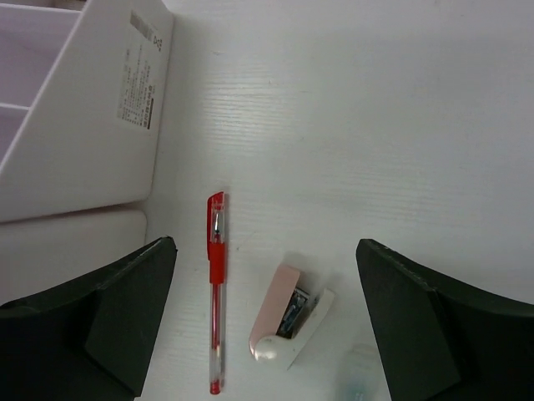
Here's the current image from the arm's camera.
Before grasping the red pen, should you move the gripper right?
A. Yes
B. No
B.
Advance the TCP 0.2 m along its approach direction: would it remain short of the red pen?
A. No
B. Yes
A.
